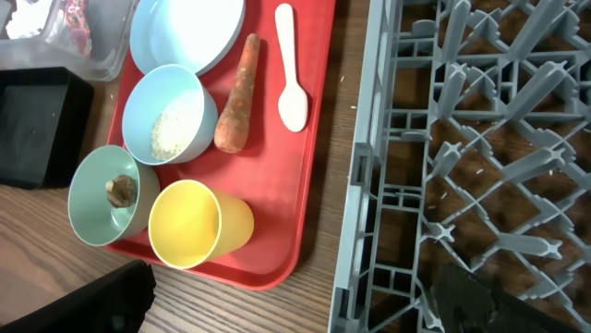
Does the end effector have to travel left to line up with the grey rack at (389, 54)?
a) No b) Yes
a)
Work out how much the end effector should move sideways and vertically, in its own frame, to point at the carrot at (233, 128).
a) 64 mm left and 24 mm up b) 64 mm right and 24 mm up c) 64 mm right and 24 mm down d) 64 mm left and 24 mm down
d)
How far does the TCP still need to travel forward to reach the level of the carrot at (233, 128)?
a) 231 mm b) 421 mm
a)
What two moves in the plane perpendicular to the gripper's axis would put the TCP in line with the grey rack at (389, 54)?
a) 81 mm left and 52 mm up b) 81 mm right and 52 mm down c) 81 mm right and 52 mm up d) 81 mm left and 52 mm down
c)
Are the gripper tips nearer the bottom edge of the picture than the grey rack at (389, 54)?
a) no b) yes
b)
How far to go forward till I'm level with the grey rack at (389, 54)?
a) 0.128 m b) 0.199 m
b)
